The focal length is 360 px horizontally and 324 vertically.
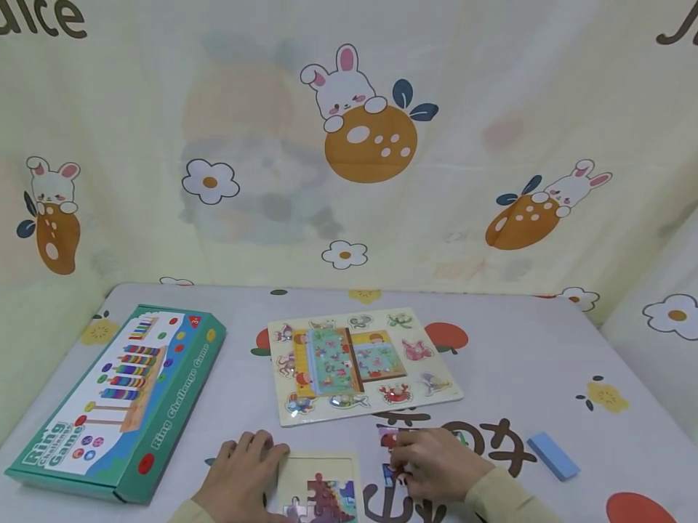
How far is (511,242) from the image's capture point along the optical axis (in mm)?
724

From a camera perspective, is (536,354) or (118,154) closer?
(118,154)

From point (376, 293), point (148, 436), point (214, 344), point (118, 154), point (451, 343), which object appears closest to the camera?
point (148, 436)

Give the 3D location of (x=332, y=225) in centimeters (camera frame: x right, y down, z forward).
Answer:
(-3.0, -7.3, 65.3)

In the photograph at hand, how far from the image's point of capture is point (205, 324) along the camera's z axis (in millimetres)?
607

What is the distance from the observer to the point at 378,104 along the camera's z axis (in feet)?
1.599

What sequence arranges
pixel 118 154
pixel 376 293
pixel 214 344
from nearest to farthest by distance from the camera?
1. pixel 118 154
2. pixel 214 344
3. pixel 376 293

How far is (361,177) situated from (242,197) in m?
0.201

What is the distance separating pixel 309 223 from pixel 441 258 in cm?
27.8

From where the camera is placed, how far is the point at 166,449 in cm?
46.2

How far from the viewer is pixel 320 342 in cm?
65.5

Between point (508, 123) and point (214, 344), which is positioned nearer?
point (508, 123)

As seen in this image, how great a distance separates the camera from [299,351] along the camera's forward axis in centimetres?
63.4

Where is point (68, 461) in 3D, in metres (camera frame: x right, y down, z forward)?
(-0.341, 0.272, 0.402)

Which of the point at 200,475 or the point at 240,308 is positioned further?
the point at 240,308

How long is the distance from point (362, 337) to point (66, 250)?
1.823 feet

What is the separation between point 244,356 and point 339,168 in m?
0.391

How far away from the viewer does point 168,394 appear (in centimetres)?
49.2

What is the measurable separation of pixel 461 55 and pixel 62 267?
677 millimetres

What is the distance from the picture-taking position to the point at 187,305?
2.333ft

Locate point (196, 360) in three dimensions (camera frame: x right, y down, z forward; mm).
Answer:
(-248, 180, 559)

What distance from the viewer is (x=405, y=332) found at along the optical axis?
70.5cm

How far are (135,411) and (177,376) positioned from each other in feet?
0.238
